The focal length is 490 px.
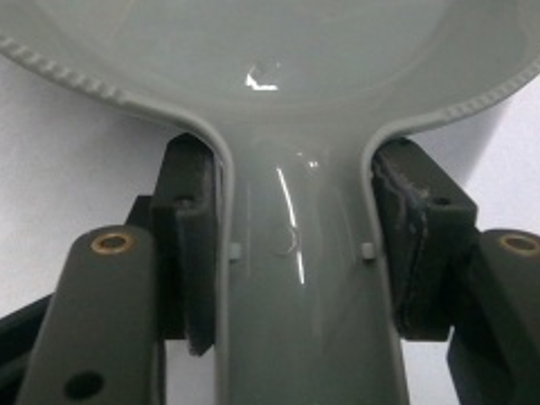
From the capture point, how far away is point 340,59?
133 mm

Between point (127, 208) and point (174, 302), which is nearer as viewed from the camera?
point (174, 302)

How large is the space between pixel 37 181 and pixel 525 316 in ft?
0.349

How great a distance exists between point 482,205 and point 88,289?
0.381 ft

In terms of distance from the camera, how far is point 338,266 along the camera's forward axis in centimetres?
9.2

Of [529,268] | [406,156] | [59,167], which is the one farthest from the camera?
[59,167]

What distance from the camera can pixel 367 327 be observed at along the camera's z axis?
8.7cm

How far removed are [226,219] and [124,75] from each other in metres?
0.050

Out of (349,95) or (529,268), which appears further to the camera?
(349,95)

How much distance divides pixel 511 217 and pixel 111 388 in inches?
5.05

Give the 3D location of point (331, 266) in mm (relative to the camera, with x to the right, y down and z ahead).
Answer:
(12, 12, 92)

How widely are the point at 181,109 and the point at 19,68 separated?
0.057 meters

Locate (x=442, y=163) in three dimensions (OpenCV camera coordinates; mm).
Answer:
(50, -11, 143)

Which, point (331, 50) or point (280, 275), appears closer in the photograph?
point (280, 275)

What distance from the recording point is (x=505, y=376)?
6.6cm

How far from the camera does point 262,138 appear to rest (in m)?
0.106

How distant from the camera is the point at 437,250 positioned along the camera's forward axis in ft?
0.264

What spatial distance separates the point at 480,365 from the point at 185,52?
3.87 inches

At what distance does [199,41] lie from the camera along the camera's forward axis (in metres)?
0.128

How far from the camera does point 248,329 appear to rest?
0.086 metres

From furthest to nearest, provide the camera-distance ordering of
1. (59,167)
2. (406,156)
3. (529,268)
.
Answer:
(59,167) → (406,156) → (529,268)

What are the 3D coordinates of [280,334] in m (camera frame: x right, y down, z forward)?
(0.002, 0.023, 0.086)

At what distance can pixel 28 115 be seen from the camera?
0.120m
